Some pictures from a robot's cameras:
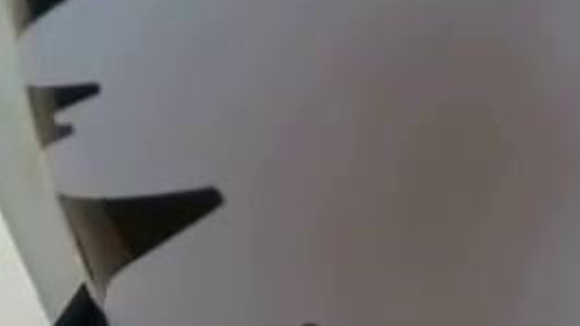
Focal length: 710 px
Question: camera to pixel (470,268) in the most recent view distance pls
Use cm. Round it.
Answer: 6 cm

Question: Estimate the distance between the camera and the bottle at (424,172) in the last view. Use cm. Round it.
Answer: 5 cm

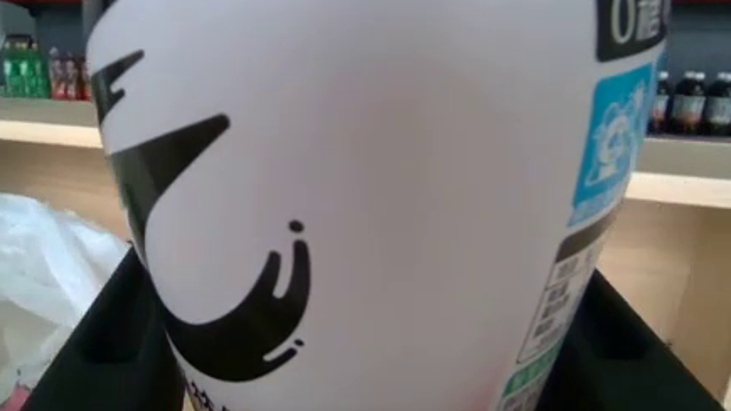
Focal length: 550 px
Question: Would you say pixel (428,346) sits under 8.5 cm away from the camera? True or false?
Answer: true

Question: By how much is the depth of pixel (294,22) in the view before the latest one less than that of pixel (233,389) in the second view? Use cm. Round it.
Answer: 2 cm

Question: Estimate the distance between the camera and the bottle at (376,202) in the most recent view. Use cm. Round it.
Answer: 6 cm

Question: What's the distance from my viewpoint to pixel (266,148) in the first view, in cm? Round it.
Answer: 6 cm

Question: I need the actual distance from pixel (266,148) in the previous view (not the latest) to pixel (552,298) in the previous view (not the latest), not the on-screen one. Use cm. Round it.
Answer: 3 cm

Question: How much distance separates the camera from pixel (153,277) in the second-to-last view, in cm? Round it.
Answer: 7 cm

